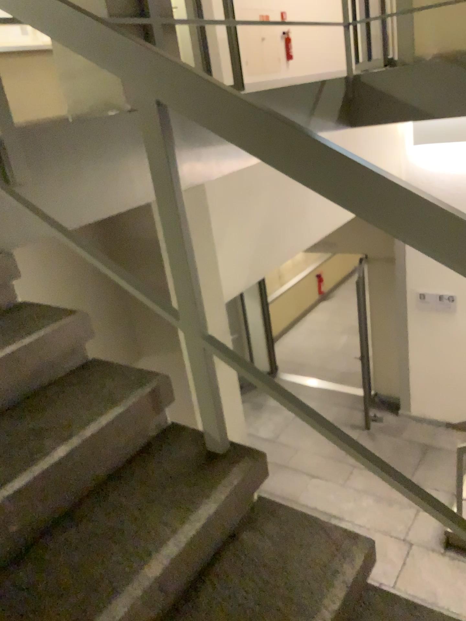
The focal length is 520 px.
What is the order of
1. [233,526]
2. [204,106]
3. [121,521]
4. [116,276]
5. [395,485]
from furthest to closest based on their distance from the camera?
[116,276] → [233,526] → [121,521] → [395,485] → [204,106]

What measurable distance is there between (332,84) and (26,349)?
2.88 m

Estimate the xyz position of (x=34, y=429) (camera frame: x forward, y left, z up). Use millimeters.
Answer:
(1285, 488, -310)

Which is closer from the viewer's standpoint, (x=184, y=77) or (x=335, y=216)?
(x=184, y=77)

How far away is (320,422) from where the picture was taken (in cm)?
112

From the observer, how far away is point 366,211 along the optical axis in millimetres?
875

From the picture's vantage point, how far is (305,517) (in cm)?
133

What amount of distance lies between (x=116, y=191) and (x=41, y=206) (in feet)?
1.07

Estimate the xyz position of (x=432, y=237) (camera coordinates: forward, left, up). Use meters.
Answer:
(0.83, -0.32, 0.11)

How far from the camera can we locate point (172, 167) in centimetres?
113

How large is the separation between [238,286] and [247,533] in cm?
207

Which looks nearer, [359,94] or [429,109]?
[429,109]

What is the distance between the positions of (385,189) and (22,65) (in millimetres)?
1284

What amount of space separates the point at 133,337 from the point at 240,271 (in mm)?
923

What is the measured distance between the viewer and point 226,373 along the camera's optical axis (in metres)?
1.27

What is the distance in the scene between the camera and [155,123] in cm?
111

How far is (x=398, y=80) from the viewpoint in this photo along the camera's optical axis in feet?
12.1

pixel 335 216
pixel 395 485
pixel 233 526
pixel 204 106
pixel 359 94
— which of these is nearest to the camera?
pixel 204 106

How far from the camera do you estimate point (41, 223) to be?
1594mm

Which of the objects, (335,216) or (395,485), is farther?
(335,216)

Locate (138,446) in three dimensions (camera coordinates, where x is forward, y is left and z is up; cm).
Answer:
(140, 25, -38)

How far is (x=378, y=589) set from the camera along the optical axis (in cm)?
128

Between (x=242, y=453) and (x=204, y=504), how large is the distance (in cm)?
22
